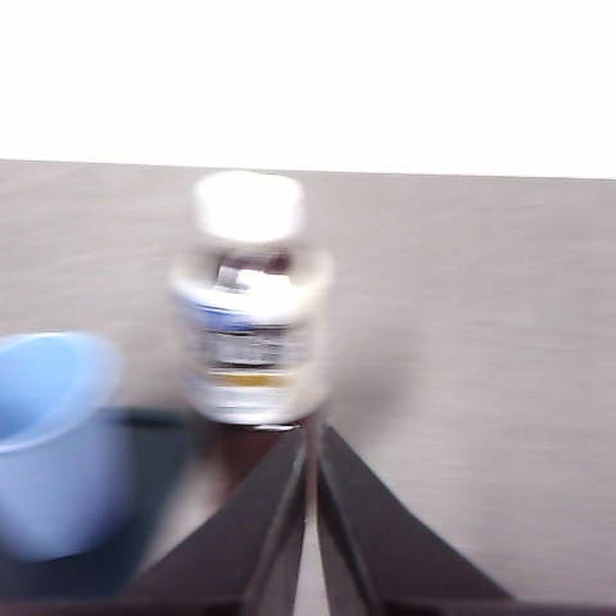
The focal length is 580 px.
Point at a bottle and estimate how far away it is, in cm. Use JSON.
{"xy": [250, 288], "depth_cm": 23.6}
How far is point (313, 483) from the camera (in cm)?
34.3
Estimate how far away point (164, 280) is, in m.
0.542
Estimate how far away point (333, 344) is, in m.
0.465
